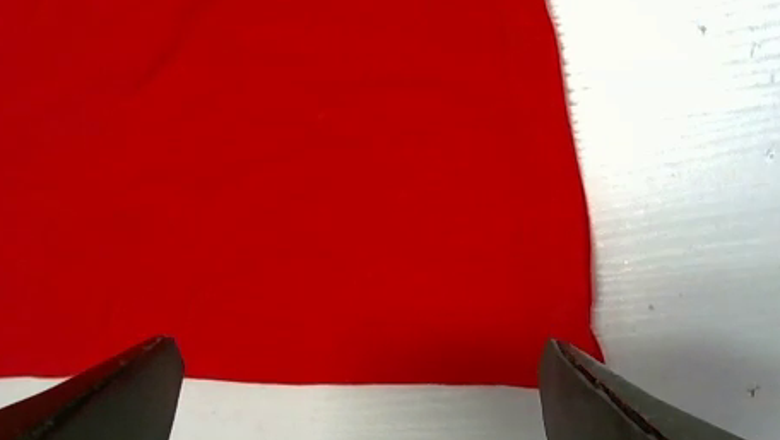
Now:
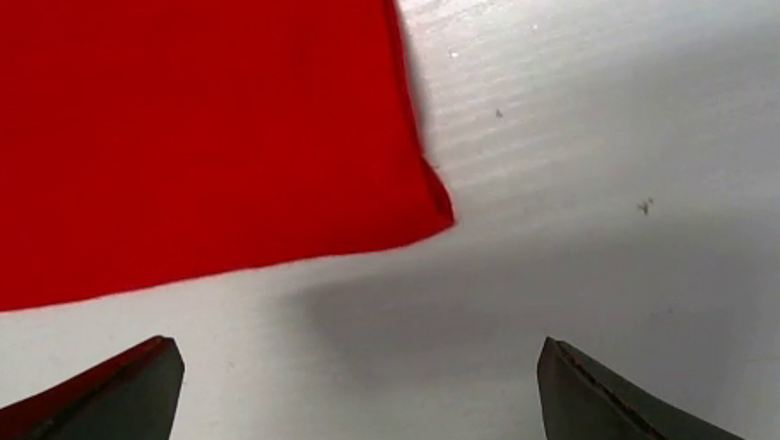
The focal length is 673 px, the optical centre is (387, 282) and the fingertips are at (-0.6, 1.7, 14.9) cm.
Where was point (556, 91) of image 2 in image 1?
[696, 297]
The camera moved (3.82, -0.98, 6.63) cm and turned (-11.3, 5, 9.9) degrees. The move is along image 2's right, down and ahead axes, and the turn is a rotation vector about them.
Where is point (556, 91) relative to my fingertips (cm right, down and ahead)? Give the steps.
In image 1: (696, 297)
Lens distortion: small
Corrected for the turn = (696, 297) rotated by (11.3, -5, -9.9) degrees = (620, 117)
Disparity in x = 620 - 556 = 64 px
Pixels from centre = 620 - 387 = 233 px
Depth = (focal length × move right - pixels from centre × move ahead) / disparity = (673 × 3.82 - 233 × 6.63) / 64 = (2570.86 - 1544.79) / 64 = 1026.07 / 64 = 16.0 cm
Right of the camera = (x - centre x) × depth / focal length = (556 - 387) × 16.0 / 673 = 4.0 cm
Down from the camera = (y - centre y) × depth / focal length = (91 - 282) × 16.0 / 673 = -4.5 cm
From the fingertips = (right, down, depth) - fingertips = (4.0, -4.5, 16.0) - (-0.6, 1.7, 14.9) = (4.6, -6.2, 1.1) cm
Between the fingers? no
